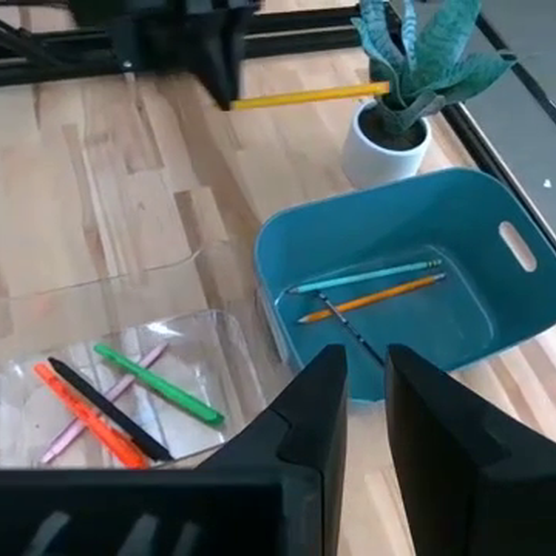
Operator: Where does the thin dark pencil near column 152, row 448 sit laterally compared with the fingertips? (in centimetres) Roughly is fine. Answer in a sentence.
Robot: Measured sideways from the fingers, the position of the thin dark pencil near column 152, row 448 is 16 cm to the left.
Operator: How far ahead along the tool axis is the thin dark pencil near column 152, row 448 from the TCP? (in centimetres) Roughly is fine. Answer in a sentence.
Robot: The along-axis distance from the fingertips to the thin dark pencil near column 152, row 448 works out to 26 cm.
Operator: To point directly at the thin dark pencil near column 152, row 448, which way does the arm need to shift in the wrist camera view, upward or downward? Answer in a sentence.
Robot: In the gripper's camera frame, the direction toward the thin dark pencil near column 152, row 448 is down.
